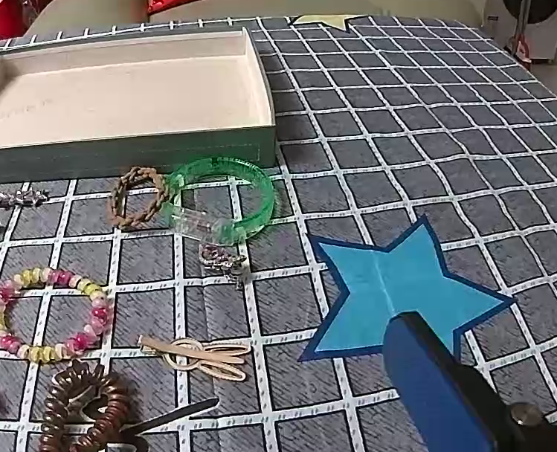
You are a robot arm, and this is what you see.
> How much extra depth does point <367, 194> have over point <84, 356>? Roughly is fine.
Point <367, 194> is farther by 104mm.
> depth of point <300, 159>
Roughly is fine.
Roughly 346mm.
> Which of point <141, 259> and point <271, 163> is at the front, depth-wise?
Looks like point <141, 259>.
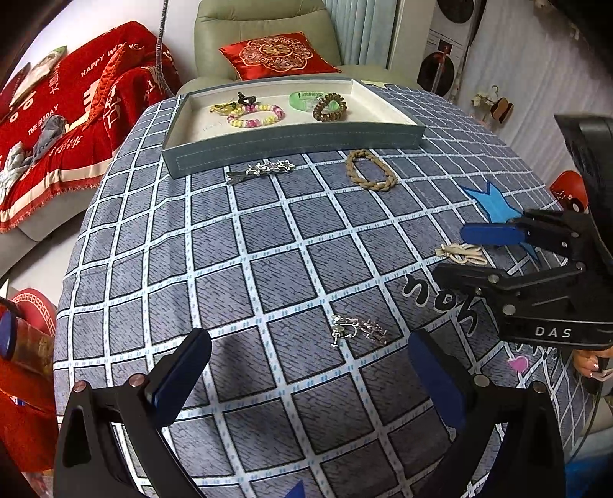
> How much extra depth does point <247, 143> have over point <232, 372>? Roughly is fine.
Point <247, 143> is farther by 79mm.
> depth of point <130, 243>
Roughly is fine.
Roughly 156mm.
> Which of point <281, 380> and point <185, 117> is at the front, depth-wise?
Looks like point <281, 380>.
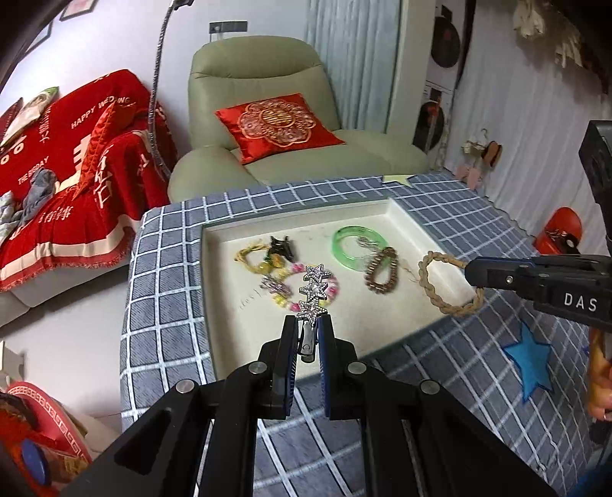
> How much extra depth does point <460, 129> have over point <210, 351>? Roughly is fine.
Point <460, 129> is farther by 1585mm.
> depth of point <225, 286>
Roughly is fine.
Roughly 251mm.
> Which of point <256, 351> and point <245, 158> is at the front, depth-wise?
Looks like point <256, 351>.
